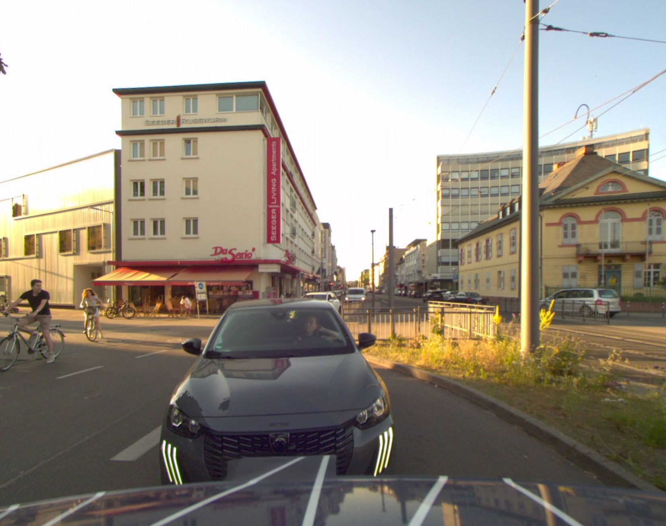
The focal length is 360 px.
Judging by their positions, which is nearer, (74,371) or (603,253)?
(74,371)

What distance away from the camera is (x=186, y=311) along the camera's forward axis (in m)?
21.2

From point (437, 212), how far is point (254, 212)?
54.7 meters

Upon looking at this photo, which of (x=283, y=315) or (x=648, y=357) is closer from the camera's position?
(x=283, y=315)

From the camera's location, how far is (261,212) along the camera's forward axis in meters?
25.6

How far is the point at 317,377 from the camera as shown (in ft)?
10.4

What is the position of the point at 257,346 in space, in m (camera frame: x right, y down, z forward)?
(-0.93, 1.02, 4.33)

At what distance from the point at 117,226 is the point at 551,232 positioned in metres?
35.1

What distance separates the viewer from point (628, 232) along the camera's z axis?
101 ft

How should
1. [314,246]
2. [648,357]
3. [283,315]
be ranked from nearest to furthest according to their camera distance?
[283,315], [648,357], [314,246]

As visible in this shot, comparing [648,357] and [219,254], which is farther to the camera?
[219,254]

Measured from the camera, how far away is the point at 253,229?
83.7ft

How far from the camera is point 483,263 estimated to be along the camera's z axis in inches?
1871

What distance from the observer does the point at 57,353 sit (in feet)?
26.8

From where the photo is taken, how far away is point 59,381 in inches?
260

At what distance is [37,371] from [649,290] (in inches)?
1524

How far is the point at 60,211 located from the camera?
95.8 ft

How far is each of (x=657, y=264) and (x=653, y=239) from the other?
78.0 inches

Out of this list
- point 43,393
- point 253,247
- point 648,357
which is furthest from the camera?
point 253,247

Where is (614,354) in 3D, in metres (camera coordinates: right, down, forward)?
(6.95, 2.29, 9.18)

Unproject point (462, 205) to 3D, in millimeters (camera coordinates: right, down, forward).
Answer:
(24300, -10619, 71408)

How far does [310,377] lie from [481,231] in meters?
48.6

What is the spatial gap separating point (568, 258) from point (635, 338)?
75.0 ft
